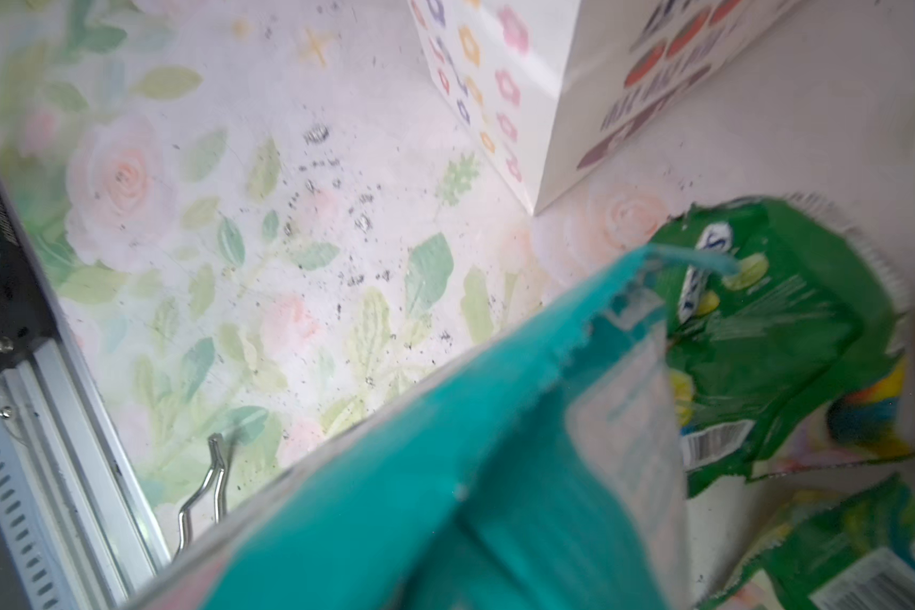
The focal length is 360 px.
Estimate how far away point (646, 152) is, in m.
0.213
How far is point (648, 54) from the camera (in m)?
0.136
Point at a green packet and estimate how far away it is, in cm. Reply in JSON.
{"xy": [784, 358], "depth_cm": 13.3}
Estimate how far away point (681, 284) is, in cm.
15.4
